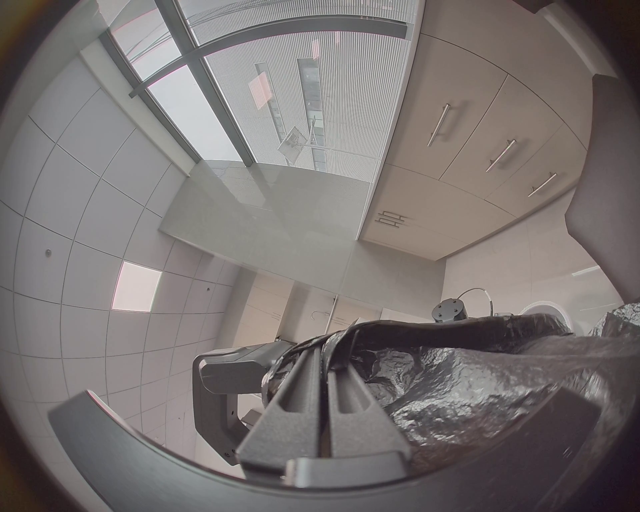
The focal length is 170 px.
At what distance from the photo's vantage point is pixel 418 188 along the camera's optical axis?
0.626 meters

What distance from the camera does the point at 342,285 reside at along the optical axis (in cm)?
121.5

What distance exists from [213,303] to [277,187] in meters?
2.295

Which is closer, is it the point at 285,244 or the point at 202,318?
the point at 285,244

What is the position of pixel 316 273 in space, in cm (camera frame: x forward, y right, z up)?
(124.6, -2.1, -12.0)

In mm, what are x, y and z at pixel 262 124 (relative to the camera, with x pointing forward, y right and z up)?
(1147, -461, 1059)

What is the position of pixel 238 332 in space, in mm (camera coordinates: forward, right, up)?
(2639, -1377, -1297)

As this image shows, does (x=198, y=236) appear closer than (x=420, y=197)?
No

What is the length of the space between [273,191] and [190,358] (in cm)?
289.6

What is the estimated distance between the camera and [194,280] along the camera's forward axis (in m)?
2.117

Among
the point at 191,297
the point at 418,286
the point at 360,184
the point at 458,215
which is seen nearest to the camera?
the point at 458,215

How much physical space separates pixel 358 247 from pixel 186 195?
1.855 meters

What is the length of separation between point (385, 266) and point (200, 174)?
6.881ft

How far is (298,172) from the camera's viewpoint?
149.2cm

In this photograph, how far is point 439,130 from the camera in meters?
0.365

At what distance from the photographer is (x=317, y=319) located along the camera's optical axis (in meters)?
2.751

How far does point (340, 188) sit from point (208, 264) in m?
2.176

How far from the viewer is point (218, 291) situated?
2.660 meters

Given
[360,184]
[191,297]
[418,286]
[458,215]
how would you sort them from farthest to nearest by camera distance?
[191,297], [360,184], [418,286], [458,215]

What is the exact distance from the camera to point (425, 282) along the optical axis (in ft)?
3.924

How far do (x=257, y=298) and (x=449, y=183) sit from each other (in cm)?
288.4

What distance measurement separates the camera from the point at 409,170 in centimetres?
55.9
